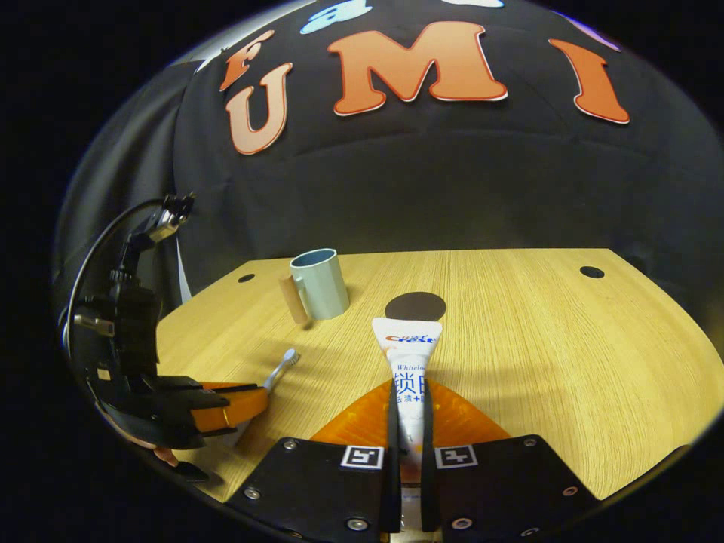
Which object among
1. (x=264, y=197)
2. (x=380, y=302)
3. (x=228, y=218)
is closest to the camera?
(x=380, y=302)

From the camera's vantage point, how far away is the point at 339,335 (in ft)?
1.070

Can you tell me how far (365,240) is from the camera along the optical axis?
596 mm

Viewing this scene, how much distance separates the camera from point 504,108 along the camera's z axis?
0.290 metres

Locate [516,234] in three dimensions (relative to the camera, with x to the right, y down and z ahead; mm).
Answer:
(332, -97, 440)

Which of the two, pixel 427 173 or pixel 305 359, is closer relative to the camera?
pixel 305 359

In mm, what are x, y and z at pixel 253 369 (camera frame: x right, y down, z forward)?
(-157, 149, 285)

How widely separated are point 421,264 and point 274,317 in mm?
315

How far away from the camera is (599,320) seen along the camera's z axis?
0.199 meters

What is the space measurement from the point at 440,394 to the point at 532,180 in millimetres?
472

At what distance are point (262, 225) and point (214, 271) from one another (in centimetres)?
30.5

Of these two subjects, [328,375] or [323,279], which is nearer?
[328,375]

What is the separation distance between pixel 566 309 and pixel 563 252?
0.808ft

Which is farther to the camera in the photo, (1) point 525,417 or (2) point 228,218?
(2) point 228,218

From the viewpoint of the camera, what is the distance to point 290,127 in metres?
0.485

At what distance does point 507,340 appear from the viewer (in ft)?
0.775

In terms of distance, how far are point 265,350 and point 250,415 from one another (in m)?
0.155

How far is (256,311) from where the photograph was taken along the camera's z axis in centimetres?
44.6

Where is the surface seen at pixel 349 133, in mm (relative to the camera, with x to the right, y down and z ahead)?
(-43, -340, 449)

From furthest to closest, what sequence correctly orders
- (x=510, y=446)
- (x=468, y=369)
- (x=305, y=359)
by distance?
1. (x=305, y=359)
2. (x=468, y=369)
3. (x=510, y=446)

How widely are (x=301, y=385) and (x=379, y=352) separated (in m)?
0.107

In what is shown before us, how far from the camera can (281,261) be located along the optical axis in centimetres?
71.6

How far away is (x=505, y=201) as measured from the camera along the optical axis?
1.340 ft
